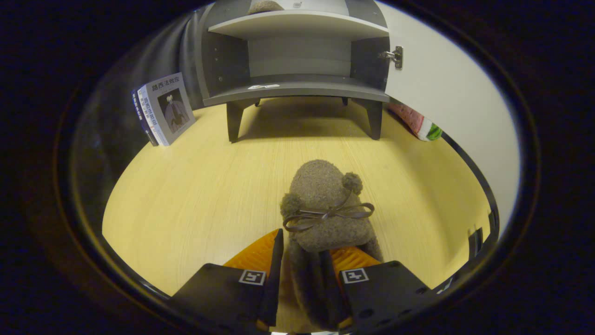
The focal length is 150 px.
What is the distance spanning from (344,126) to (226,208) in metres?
0.34

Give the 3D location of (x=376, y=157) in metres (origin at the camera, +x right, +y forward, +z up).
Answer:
(0.150, 0.275, 0.036)

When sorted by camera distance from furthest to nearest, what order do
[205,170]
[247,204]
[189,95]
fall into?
[189,95] > [205,170] > [247,204]

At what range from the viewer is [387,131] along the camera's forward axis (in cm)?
35.9

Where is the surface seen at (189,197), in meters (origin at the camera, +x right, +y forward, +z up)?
(-0.183, 0.199, -0.046)

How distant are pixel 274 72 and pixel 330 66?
19.8cm

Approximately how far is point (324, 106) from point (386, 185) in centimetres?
38.5

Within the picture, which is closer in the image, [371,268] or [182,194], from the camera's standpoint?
[371,268]

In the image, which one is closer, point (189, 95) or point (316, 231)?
point (316, 231)

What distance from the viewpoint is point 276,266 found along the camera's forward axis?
0.08m

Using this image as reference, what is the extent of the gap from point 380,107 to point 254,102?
0.26m

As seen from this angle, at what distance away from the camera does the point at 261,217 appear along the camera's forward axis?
185mm

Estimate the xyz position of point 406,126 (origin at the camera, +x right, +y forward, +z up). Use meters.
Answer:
(0.350, 0.399, 0.180)

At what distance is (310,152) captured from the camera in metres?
0.28

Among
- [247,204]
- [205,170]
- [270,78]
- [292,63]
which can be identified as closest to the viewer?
[247,204]

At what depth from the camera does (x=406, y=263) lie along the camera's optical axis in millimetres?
126

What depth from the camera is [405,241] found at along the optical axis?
151 mm

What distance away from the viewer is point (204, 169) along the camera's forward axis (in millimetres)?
249

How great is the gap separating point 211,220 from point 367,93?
1.122 feet

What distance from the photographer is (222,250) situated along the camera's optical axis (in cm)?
14.6

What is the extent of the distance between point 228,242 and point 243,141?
243mm

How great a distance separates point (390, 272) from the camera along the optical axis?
0.06 meters
